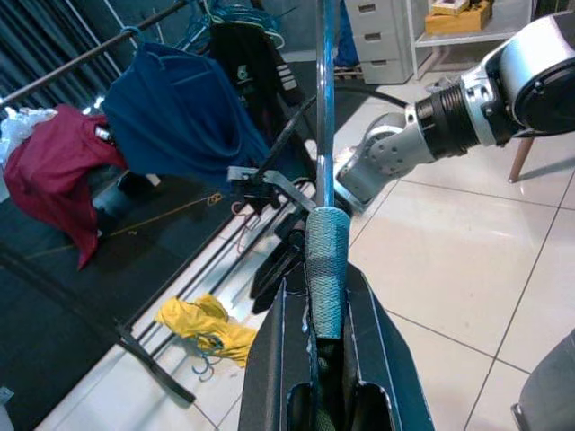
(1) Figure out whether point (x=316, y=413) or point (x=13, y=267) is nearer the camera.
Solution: Point (x=316, y=413)
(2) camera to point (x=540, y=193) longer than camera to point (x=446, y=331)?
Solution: Yes
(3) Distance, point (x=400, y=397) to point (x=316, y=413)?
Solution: Approx. 15mm
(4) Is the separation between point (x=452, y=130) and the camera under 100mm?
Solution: No
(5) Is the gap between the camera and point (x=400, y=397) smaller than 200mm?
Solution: Yes
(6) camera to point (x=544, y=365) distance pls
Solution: Approx. 458mm
